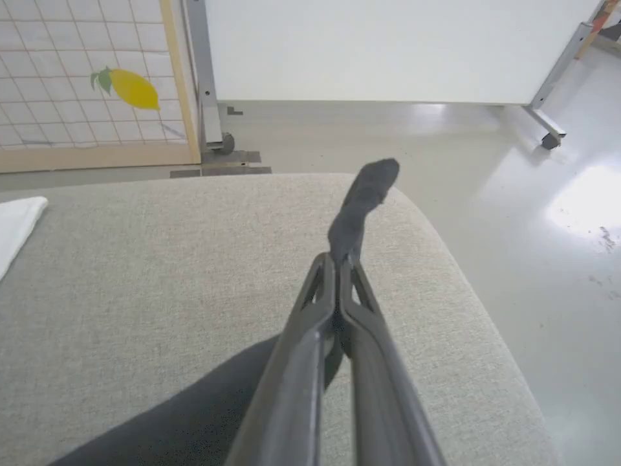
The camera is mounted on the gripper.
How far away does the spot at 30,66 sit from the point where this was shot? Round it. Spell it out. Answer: Twenty-four inches.
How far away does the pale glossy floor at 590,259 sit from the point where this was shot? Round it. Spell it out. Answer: Thirty-three inches.
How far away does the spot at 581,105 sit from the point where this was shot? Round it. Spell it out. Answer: Fifty-seven inches.
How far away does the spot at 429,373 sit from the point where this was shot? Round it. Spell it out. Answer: Nine inches.
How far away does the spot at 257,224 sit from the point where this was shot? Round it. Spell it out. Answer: Twelve inches.
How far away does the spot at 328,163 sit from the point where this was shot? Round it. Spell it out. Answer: Thirty-eight inches.
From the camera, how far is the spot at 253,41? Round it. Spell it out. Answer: Thirty-two inches.
